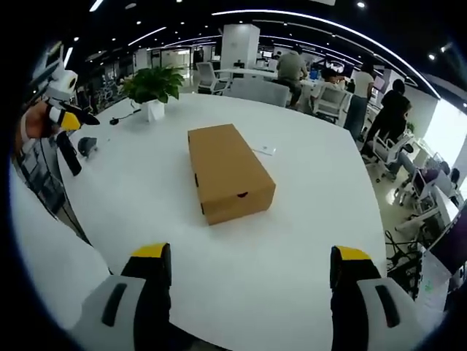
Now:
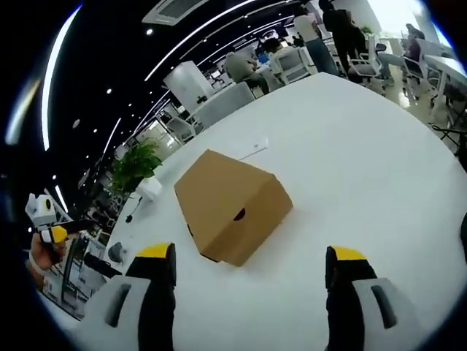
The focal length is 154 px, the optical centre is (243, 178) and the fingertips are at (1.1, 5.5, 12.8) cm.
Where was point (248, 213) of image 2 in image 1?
[247, 196]
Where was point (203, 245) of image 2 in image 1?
[206, 198]
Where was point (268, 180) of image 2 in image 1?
[271, 186]
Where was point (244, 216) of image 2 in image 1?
[244, 197]
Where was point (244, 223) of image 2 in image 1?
[239, 200]
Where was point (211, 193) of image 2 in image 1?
[225, 164]
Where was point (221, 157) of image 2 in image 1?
[241, 139]
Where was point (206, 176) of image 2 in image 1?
[224, 146]
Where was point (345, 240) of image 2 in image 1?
[291, 252]
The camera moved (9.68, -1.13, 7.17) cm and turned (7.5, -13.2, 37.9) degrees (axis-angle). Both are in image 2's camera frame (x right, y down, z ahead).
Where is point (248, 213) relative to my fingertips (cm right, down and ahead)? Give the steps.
Match in image 1: (247, 196)
Lens distortion: small
Without the rotation = (247, 196) rotated by (-7.5, 13.2, -37.9) degrees = (299, 198)
Parallax in x = 299 - 248 = 51 px
Pixels from centre = 299 - 243 = 56 px
Depth = (focal length * move right - pixels from centre * move ahead) / parallax = (154 * 9.68 - 56 * 7.17) / 51 = (1490.72 - 401.52) / 51 = 1089.2 / 51 = 21.4 cm
Right of the camera = (x - centre x) * depth / focal length = (248 - 243) * 21.4 / 154 = 0.7 cm
Down from the camera = (y - centre y) * depth / focal length = (213 - 178) * 21.4 / 154 = 4.9 cm
From the fingertips = (right, down, depth) - fingertips = (0.7, 4.9, 21.4) - (1.1, 5.5, 12.8) = (-0.4, -0.6, 8.6) cm
Would closing now pinch that exact spot? no
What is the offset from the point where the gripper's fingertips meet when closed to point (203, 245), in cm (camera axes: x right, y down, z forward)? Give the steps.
Match in image 1: (206, 198)
Lens distortion: small
Without the rotation = (206, 198) rotated by (-7.5, 13.2, -37.9) degrees = (266, 225)
Parallax in x = 266 - 203 = 63 px
Pixels from centre = 266 - 243 = 23 px
Depth = (focal length * move right - pixels from centre * move ahead) / parallax = (154 * 9.68 - 23 * 7.17) / 63 = (1490.72 - 164.91) / 63 = 1325.81 / 63 = 21.0 cm
Right of the camera: about -6.0 cm
Down from the camera: about 10.0 cm
From the fingertips = (right, down, depth) - fingertips = (-6.0, 10.0, 21.0) - (1.1, 5.5, 12.8) = (-7.1, 4.5, 8.2) cm
Would closing now pinch that exact spot? no
